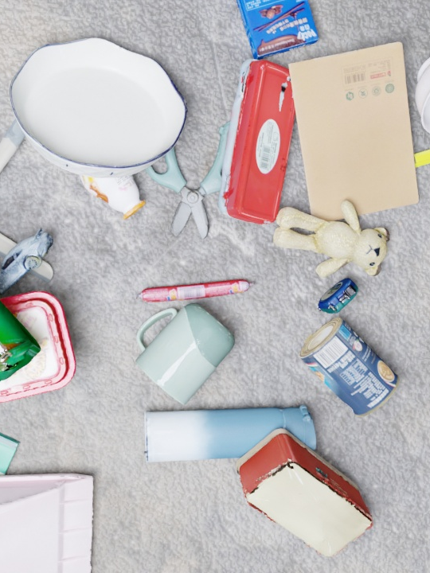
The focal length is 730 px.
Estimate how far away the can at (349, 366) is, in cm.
93.7
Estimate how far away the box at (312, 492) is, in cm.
90.2
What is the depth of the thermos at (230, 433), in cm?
93.2
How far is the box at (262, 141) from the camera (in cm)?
92.3
